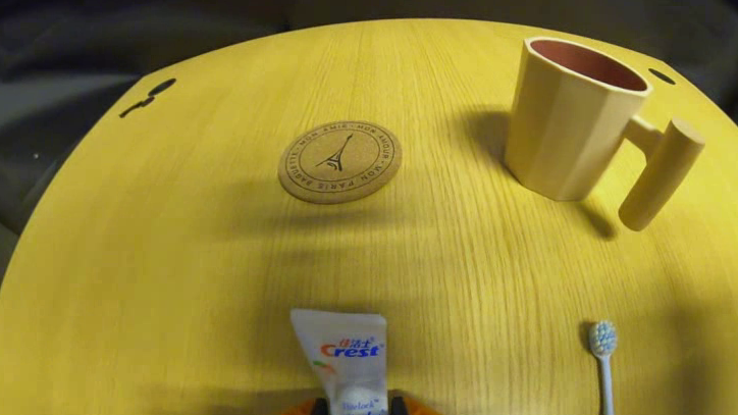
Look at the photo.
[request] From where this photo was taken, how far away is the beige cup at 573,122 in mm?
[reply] approximately 155 millimeters
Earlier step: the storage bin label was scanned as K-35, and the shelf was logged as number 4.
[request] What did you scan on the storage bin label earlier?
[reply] K-35
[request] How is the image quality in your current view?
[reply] The picture is somewhat soft and grainy, with a warm yellow cast on the table.
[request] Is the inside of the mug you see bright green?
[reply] No, it's reddish-brown.
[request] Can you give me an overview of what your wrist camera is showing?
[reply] I see a yellowish wood-grain tabletop with a dark background behind it. A mug with a chunky handle, a round printed coaster and a toothbrush are on the table. A tube of Crest is at the bottom of the view, by my gripper.
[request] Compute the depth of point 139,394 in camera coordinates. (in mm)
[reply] approximately 145 millimeters
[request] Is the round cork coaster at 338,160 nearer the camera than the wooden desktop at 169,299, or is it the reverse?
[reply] the wooden desktop
